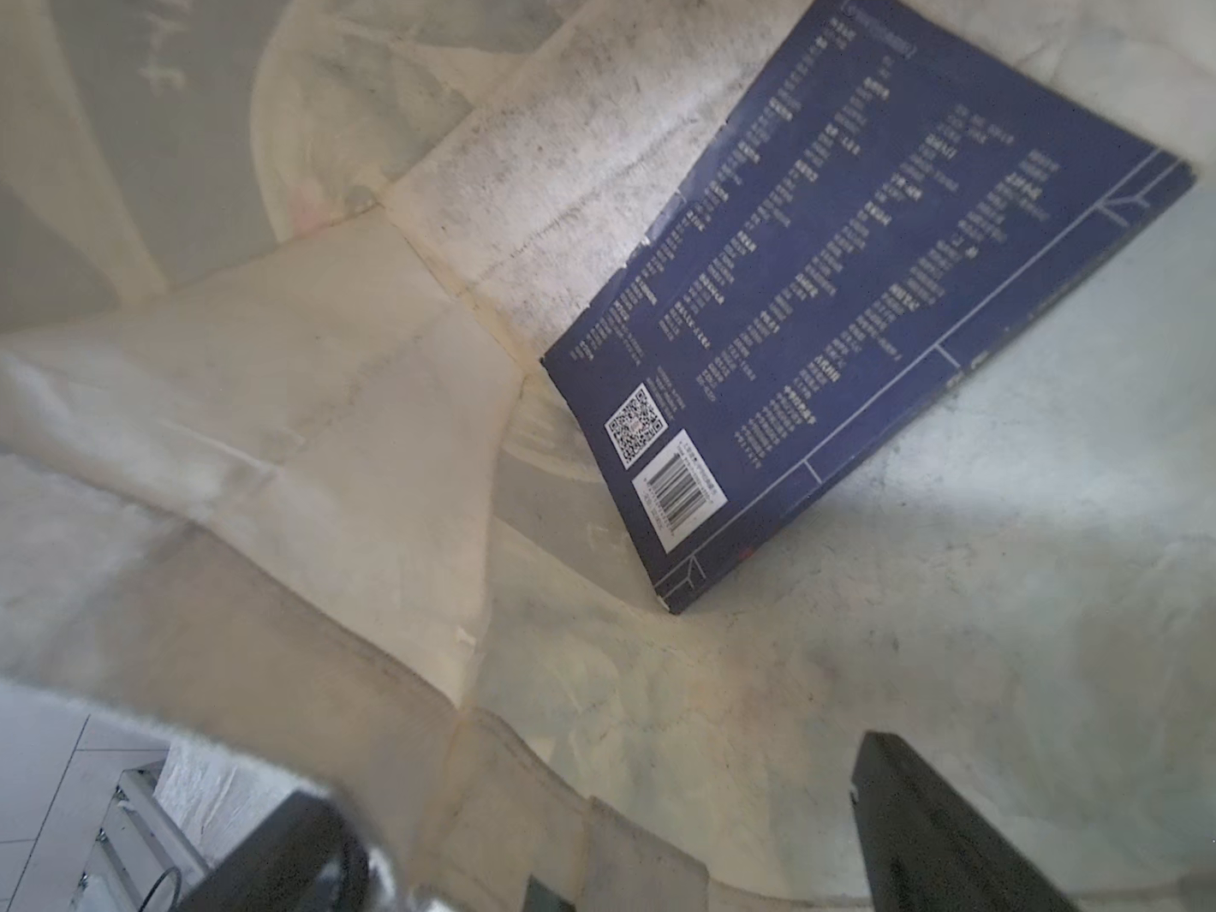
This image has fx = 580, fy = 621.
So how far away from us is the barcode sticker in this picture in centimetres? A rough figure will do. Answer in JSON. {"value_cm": 20}
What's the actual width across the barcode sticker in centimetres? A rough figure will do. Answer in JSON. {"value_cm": 3}
